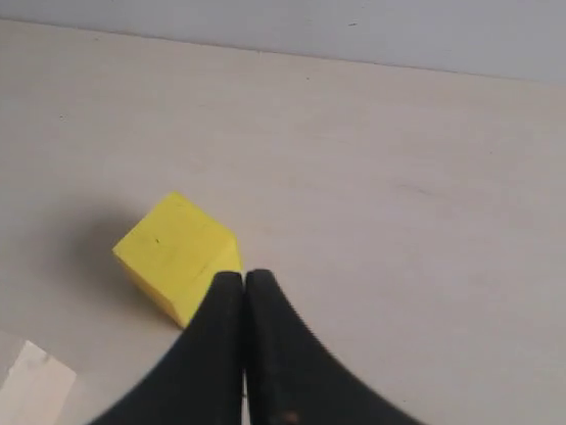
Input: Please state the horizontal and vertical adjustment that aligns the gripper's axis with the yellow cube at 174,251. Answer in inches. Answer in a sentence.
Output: To center the yellow cube at 174,251 on the tool axis, the gripper moves 1.6 in left and 3.7 in down.
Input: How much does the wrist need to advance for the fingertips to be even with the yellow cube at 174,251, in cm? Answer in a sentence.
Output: Counting only the direction the gripper points, the yellow cube at 174,251 is ahead of the jaw tips by 19.3 cm.
